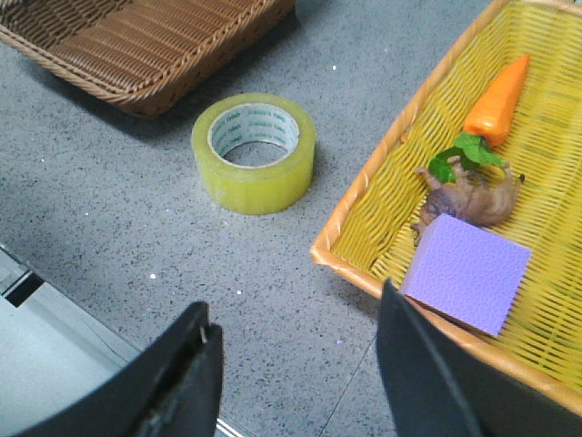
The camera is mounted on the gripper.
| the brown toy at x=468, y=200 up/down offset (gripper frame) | down: 5.1 cm |
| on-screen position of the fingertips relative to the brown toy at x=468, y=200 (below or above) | below |
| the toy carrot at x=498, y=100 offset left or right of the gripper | right: 19.5 cm |
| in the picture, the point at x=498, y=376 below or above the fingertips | below |
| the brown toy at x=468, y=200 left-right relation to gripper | right |
